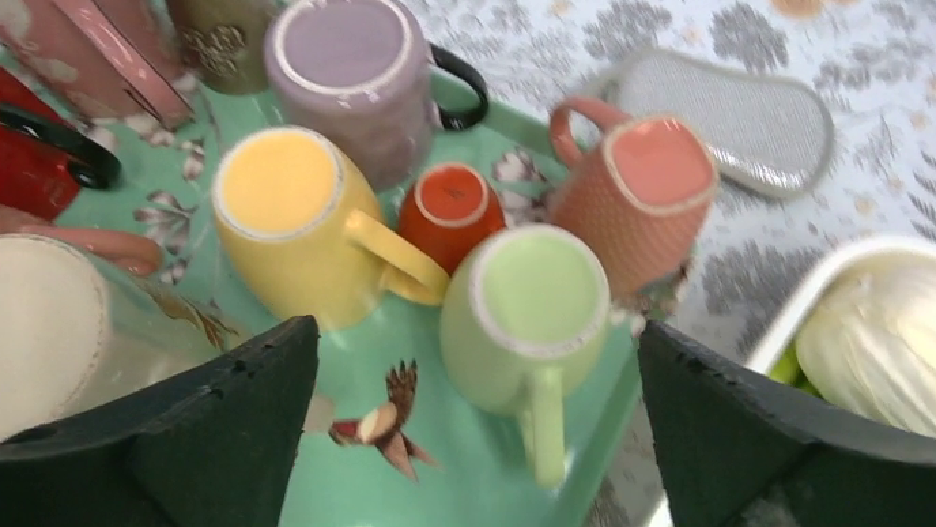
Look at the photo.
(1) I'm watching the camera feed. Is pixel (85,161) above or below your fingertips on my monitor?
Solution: Above
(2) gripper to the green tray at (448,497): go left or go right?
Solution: Left
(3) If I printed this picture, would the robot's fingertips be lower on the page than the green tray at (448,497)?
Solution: No
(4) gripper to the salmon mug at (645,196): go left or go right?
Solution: Right
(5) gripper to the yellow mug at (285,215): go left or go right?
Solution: Left
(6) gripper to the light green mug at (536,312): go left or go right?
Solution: Right
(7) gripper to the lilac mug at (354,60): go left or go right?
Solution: Left
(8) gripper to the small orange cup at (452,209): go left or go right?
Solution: Left
